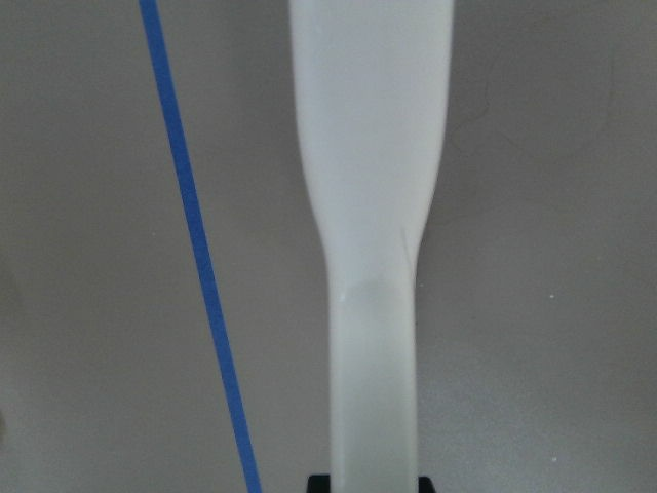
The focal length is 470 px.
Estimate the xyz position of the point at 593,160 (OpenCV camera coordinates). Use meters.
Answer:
(0.137, -0.044, 0.246)

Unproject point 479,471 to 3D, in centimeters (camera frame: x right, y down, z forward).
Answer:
(9.3, 14.1, 29.4)

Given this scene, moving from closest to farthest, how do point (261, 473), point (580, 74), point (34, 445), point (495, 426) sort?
point (580, 74) → point (495, 426) → point (261, 473) → point (34, 445)

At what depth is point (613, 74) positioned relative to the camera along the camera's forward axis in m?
0.235

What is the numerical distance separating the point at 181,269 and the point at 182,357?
5.9 cm

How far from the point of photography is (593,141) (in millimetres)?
243

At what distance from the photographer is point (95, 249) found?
0.982 feet

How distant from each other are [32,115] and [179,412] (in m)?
0.208

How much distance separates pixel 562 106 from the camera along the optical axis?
9.53 inches

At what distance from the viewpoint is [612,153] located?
24.4 centimetres

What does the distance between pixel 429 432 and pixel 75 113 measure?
288 mm

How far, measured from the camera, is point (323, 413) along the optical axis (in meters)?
0.301

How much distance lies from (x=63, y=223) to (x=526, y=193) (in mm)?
277

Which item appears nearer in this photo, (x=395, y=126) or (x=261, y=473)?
(x=395, y=126)

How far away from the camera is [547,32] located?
0.236m

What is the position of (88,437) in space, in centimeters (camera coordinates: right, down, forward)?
(-16.9, 13.5, 33.2)

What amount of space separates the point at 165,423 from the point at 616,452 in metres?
0.282

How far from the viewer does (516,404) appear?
28.1 centimetres

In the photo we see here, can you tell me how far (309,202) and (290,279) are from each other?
0.158 ft

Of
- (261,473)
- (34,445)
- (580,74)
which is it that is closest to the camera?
(580,74)

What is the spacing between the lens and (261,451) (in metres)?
0.314

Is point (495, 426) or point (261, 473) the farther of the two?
point (261, 473)
